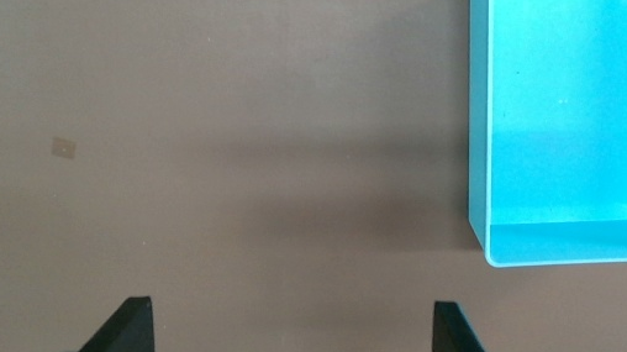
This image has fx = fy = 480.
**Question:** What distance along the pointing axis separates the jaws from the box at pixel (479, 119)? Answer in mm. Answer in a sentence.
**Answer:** Looking down the gripper's axis, the fingertips are behind the box at pixel (479, 119) by 355mm.

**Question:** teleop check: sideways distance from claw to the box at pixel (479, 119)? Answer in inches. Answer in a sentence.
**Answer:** Compared with the fingertips, the box at pixel (479, 119) sits off to the side by 6.9in to the right.

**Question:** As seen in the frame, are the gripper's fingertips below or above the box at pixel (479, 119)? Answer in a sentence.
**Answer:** The gripper's fingertips appear below the box at pixel (479, 119) in the frame.

